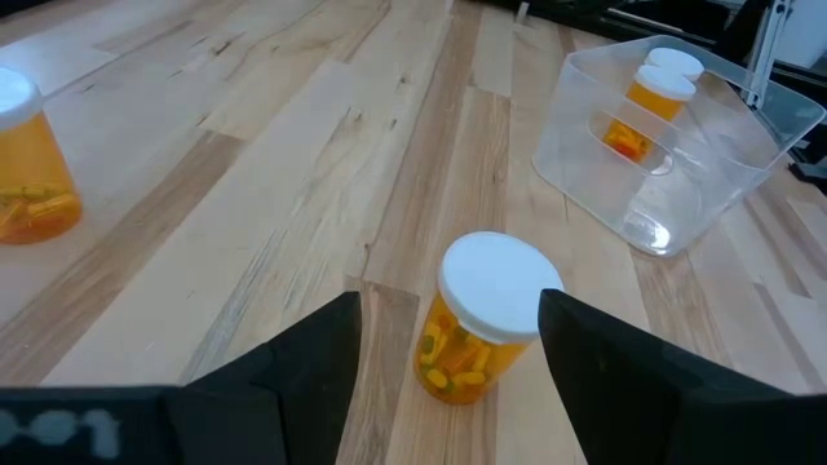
What would the camera-frame (x right, y up, z backward) coordinates of the pill bottle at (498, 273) be, in mm, if you shifted the origin to the gripper's fingertips?
=> 20, 6, -45
